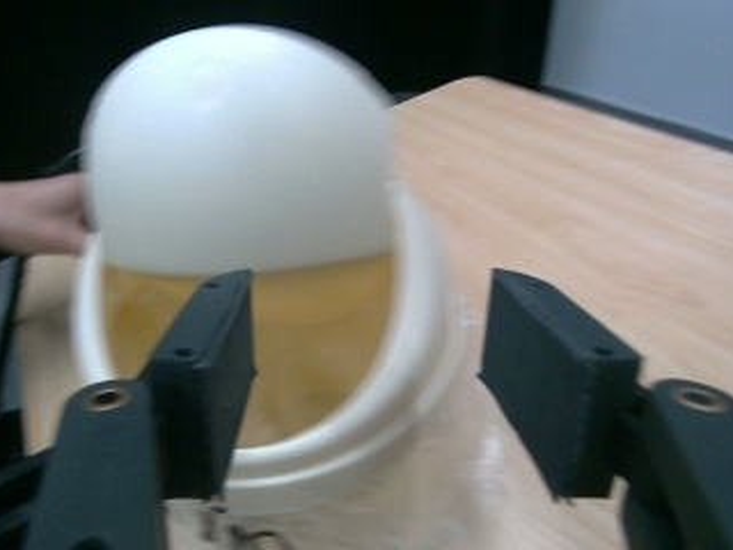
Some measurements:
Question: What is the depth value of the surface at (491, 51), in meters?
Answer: 1.488 metres

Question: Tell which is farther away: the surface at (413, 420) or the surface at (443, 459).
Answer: the surface at (443, 459)

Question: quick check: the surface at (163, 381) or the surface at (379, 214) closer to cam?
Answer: the surface at (163, 381)

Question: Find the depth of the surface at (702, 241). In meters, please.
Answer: 0.387 metres

